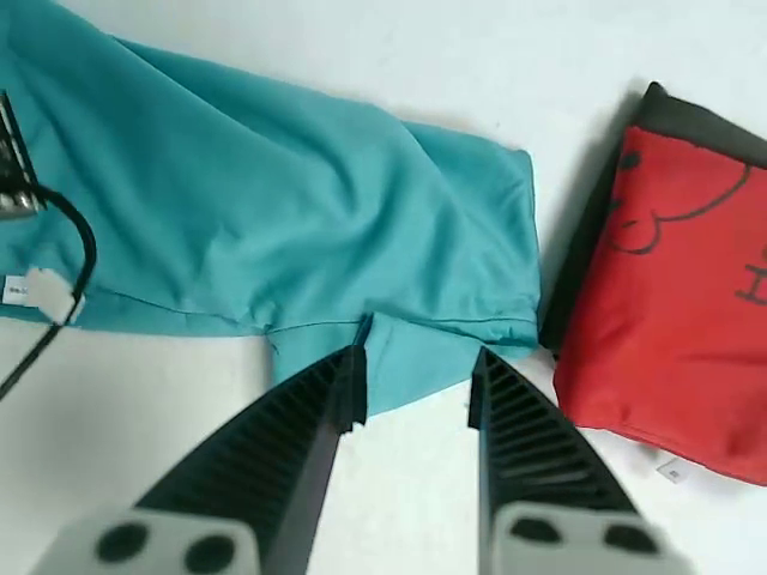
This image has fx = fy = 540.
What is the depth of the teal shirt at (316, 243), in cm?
26.1
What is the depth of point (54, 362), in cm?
26.8
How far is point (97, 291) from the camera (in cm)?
26.3
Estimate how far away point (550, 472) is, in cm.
9.0
